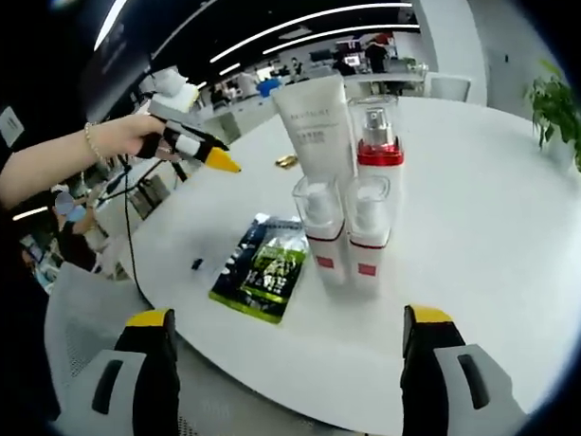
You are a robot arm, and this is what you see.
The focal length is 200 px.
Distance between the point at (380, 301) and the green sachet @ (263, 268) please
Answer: approx 0.146 metres
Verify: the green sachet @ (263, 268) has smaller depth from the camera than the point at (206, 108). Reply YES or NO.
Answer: YES
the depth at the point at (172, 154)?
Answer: Somewhere near 0.287 metres.
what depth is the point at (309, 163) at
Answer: Looks like 0.172 metres.
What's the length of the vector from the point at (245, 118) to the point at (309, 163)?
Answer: Around 3.034 metres.
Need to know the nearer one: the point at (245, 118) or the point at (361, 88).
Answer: The point at (361, 88) is nearer.
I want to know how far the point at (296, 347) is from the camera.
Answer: Somewhere near 0.165 metres.
